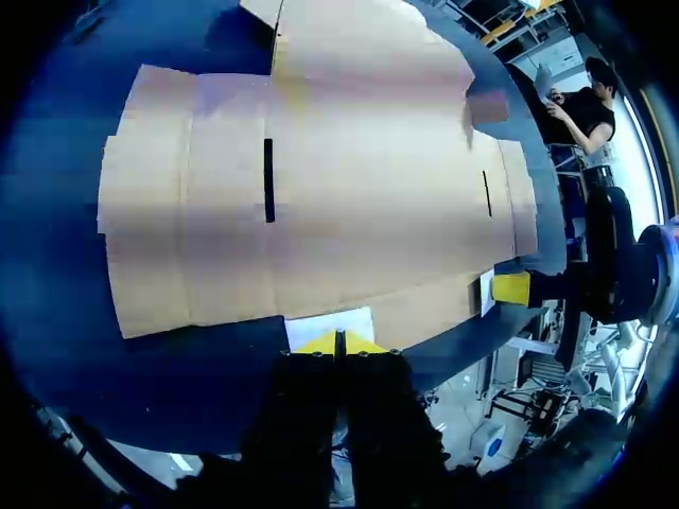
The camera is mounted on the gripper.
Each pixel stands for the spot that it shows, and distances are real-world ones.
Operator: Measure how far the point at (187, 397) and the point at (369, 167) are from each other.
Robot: 17.3 cm.
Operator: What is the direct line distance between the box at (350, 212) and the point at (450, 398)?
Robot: 165.6 cm.
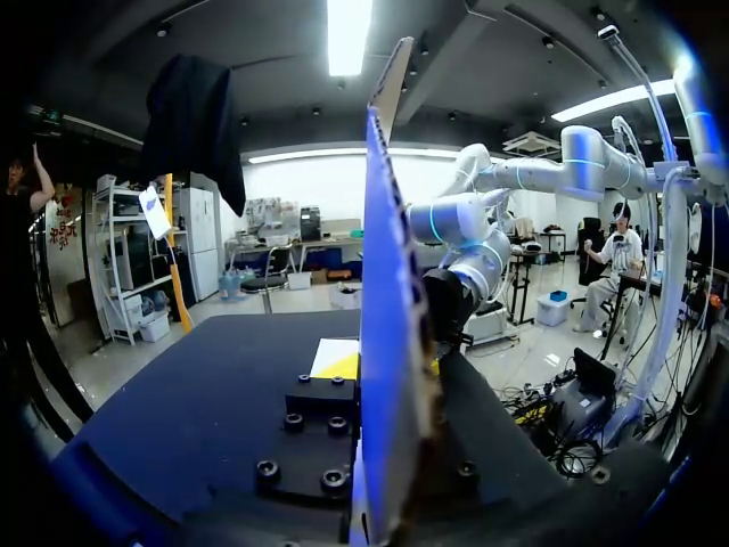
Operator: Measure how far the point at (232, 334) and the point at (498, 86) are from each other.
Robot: 438.0 cm.
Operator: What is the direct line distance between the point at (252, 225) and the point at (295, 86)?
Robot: 291.7 cm.
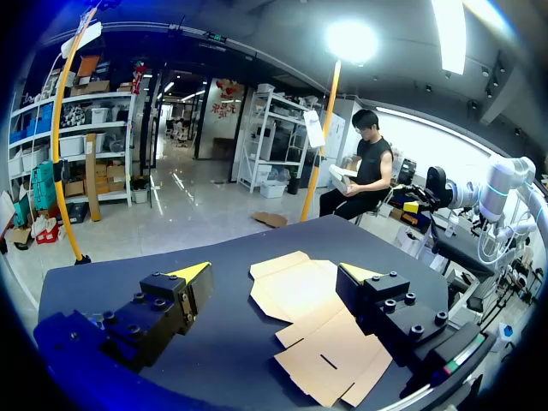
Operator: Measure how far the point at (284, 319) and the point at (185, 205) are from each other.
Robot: 227.9 cm.
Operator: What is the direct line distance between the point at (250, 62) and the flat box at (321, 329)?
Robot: 390.7 cm.
